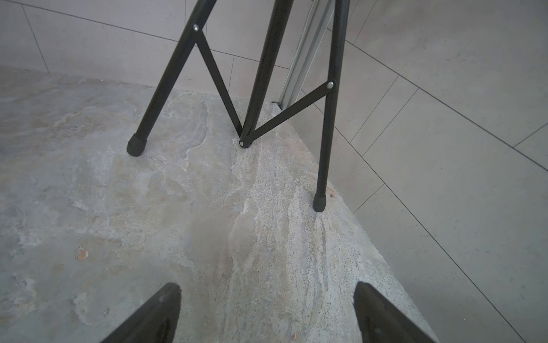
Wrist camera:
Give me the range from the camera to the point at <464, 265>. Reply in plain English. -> About 23.5 cm from the camera.
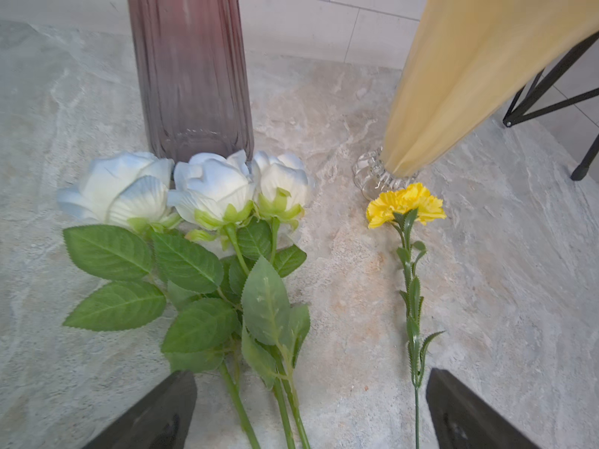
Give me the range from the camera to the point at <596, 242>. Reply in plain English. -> About 35.2 cm from the camera.
